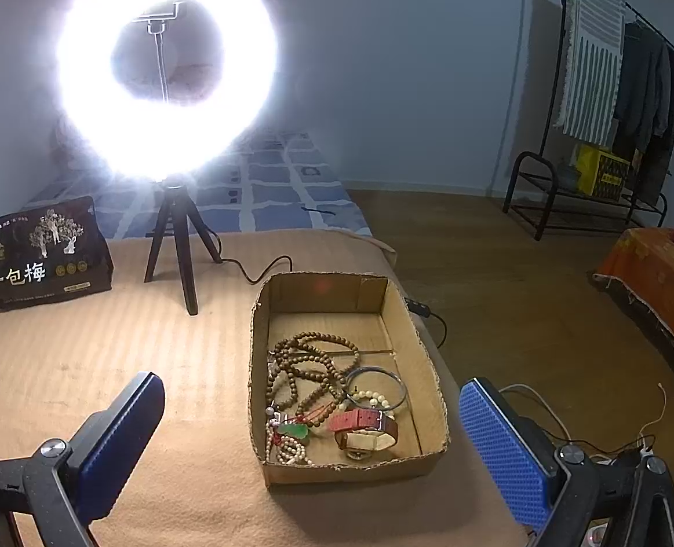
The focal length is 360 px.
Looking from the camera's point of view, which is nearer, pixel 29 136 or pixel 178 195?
pixel 178 195

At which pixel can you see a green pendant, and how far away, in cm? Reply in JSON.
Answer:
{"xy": [295, 429], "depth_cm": 32.3}

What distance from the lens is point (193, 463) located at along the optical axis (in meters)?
0.288

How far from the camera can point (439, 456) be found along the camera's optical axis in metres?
0.270

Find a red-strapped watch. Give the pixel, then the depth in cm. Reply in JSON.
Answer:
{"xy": [364, 422], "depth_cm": 28.6}

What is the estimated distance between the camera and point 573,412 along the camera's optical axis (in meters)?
0.743

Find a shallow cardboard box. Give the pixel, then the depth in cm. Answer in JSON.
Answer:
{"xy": [431, 390], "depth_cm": 33.4}

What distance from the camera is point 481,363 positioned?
88.8 cm

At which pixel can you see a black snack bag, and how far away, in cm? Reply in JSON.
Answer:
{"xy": [43, 254], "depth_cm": 41.2}

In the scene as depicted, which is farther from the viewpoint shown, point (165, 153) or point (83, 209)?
point (83, 209)

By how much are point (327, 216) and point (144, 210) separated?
17.24 inches

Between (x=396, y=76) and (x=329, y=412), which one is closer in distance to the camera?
(x=329, y=412)

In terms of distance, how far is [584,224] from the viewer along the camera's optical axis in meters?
1.873

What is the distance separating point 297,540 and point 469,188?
208.7 cm

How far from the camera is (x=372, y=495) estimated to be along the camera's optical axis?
286mm

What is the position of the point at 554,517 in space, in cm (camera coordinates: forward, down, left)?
(4.8, 4.7, -4.4)

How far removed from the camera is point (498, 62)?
158.4cm

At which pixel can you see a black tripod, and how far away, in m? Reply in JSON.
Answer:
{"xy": [184, 248], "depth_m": 0.460}

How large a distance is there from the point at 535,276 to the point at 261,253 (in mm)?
1169

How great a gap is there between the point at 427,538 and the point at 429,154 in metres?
1.878

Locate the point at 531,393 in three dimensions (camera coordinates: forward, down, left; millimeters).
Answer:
(797, 311, -512)

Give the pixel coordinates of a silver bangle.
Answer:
(379, 384)

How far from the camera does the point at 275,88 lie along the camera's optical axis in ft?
4.939
